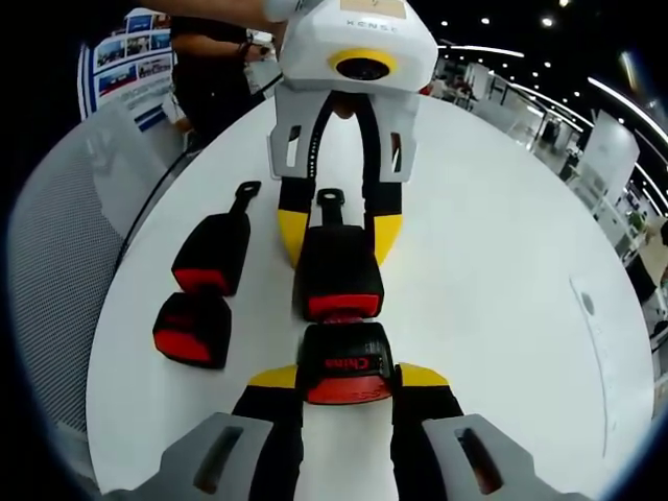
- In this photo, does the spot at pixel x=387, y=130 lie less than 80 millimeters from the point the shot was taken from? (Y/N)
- N.
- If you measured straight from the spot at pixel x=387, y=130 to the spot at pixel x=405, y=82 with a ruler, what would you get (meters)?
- 0.040 meters.
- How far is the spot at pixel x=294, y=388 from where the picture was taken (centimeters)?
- 7.8 centimeters.
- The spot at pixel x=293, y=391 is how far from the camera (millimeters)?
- 76 millimeters.
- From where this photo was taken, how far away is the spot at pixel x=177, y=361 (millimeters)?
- 106 millimeters.
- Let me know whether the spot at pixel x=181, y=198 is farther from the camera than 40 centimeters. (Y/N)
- N.
